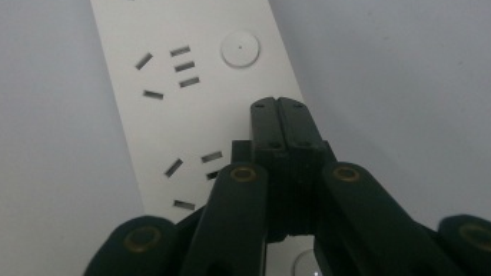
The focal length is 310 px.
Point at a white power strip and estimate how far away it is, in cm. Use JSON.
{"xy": [198, 62], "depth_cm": 11.7}
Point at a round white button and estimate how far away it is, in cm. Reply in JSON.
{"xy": [239, 49], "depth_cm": 11.6}
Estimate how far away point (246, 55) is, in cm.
11.5
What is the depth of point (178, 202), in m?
0.109
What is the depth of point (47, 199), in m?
0.139
